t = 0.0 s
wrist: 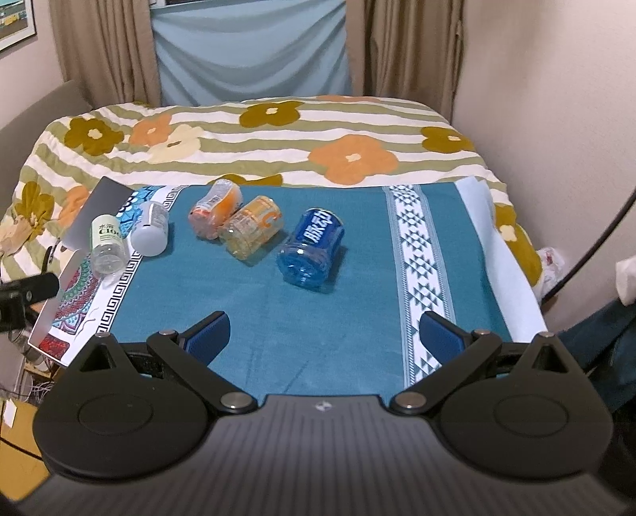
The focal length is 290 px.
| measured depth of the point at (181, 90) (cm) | 142.6 |
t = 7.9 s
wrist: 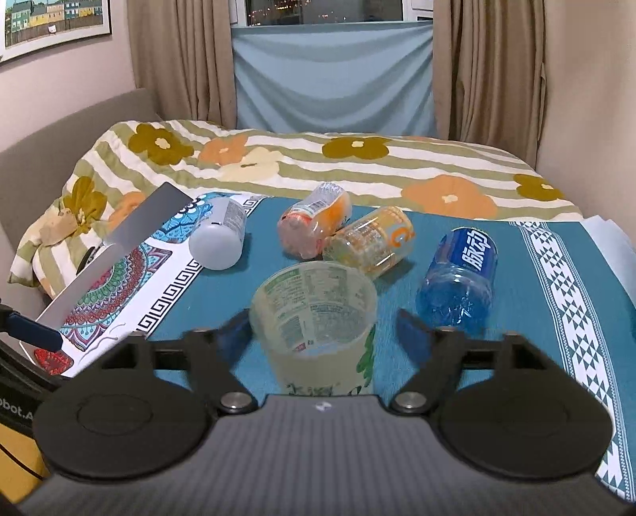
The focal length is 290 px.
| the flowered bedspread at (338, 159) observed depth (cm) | 101.9 |
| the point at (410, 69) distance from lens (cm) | 126.1 |
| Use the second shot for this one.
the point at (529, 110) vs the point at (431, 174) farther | point at (529, 110) |
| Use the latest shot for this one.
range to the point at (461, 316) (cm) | 20.8 |
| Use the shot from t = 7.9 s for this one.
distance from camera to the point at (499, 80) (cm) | 104.1 |
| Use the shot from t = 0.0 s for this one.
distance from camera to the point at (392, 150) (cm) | 92.8 |
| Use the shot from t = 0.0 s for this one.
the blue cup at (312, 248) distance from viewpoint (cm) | 33.7 |
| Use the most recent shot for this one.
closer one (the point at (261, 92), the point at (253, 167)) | point at (253, 167) |
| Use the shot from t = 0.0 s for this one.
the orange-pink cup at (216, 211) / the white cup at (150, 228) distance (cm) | 10.5 |
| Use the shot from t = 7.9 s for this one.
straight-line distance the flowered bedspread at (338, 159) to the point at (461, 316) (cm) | 88.7 |
